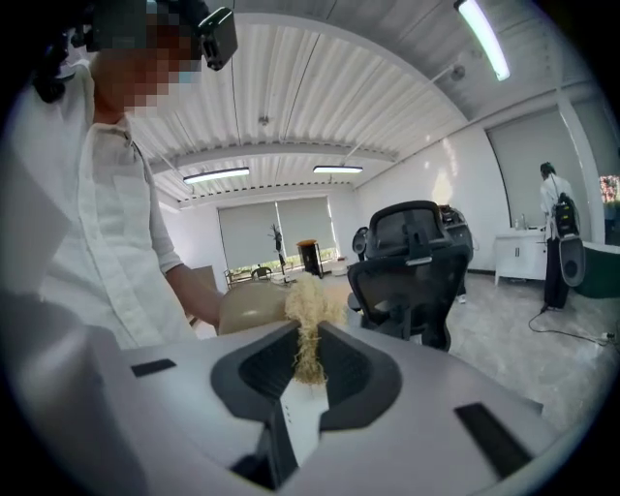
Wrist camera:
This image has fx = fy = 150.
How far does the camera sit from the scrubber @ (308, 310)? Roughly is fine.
12 centimetres
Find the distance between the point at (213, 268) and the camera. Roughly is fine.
348 centimetres
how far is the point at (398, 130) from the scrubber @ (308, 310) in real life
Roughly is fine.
338 centimetres
